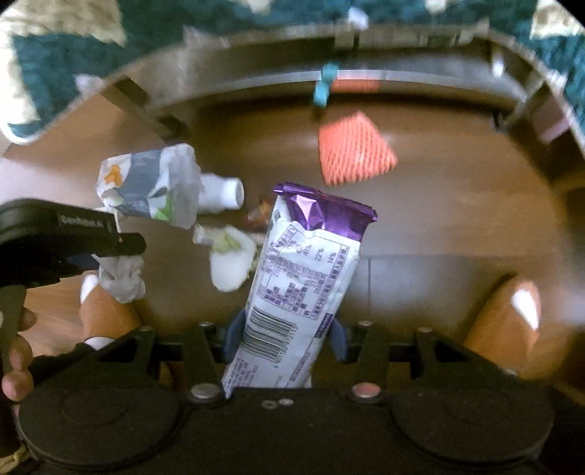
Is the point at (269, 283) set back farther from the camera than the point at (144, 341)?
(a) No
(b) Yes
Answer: (b)
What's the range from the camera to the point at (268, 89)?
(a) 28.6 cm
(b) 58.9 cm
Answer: (a)
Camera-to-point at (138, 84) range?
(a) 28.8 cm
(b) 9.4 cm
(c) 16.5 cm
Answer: (a)
